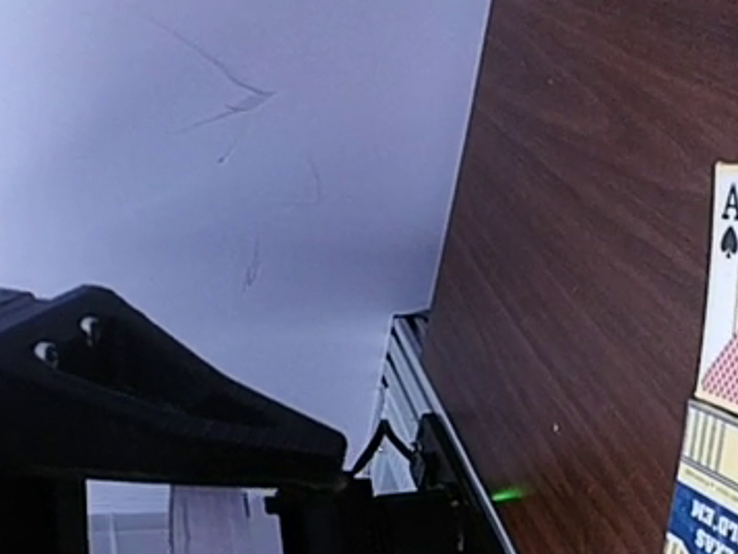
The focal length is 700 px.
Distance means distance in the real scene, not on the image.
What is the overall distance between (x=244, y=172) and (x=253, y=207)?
0.033m

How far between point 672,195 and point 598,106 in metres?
0.077

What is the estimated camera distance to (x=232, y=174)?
0.550 meters

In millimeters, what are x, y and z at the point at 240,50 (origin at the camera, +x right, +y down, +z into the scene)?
(-93, -168, 496)

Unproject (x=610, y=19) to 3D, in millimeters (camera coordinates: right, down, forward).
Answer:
(125, -135, 334)

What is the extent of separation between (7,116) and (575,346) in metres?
0.435

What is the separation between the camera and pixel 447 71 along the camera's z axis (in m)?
0.532

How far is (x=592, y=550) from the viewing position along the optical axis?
0.348 m

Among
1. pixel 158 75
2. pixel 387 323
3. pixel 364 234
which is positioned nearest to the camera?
pixel 158 75

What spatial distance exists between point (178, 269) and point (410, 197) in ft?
0.676

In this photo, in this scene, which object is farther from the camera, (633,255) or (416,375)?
(416,375)

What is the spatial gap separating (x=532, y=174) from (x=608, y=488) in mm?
191

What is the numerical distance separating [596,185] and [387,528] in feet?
0.899

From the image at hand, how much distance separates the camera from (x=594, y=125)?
35.3 centimetres

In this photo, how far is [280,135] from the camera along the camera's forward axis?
0.540 m

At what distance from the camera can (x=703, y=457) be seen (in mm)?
246

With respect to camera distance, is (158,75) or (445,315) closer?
(158,75)

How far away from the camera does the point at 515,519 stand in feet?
1.429

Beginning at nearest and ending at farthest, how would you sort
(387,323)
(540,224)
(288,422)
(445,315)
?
(288,422)
(540,224)
(445,315)
(387,323)

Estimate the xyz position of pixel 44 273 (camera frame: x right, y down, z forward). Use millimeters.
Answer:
(-276, -6, 556)

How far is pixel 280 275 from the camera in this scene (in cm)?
61.0

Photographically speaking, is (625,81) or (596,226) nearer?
(625,81)

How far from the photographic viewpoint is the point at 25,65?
0.463 m
